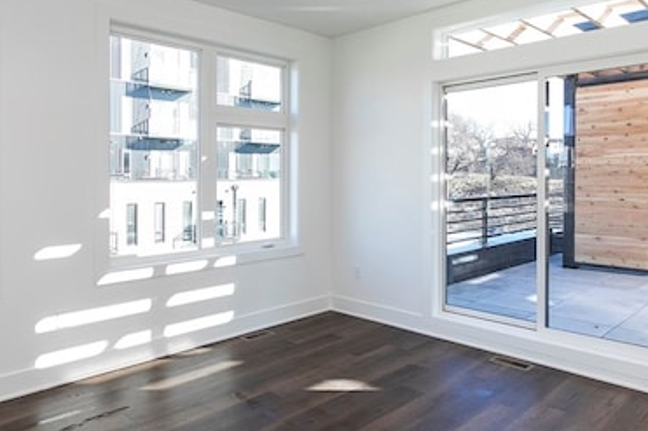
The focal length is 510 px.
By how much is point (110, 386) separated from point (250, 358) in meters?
1.00

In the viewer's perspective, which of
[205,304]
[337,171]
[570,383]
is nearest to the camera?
[570,383]

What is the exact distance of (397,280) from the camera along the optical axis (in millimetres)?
4842

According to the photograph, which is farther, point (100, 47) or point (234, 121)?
point (234, 121)

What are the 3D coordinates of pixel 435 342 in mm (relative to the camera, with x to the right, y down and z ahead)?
(945, 1061, 4377)

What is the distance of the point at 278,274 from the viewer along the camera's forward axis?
194 inches

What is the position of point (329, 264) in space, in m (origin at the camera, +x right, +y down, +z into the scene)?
(0.06, 0.50, 5.43)

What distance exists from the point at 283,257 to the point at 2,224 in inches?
94.3

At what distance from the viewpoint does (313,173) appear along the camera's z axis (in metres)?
5.20

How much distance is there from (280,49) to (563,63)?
8.20ft

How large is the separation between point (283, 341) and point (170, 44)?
2673 millimetres

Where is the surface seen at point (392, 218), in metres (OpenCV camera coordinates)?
(0.65, 0.02, 4.84)

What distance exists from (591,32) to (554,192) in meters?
1.19

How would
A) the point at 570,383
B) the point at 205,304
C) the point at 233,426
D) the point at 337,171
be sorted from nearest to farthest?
the point at 233,426
the point at 570,383
the point at 205,304
the point at 337,171

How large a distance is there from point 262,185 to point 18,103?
7.36 ft

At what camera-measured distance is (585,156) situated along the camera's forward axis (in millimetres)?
3761

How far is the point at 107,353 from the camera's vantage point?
379 cm

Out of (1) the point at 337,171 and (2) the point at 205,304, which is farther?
(1) the point at 337,171

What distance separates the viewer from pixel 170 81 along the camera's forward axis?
4.22m

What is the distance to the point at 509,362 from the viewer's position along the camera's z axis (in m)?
3.92

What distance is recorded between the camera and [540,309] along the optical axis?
402cm

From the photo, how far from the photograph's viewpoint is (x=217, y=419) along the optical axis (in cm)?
306

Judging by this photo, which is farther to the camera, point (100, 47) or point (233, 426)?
point (100, 47)
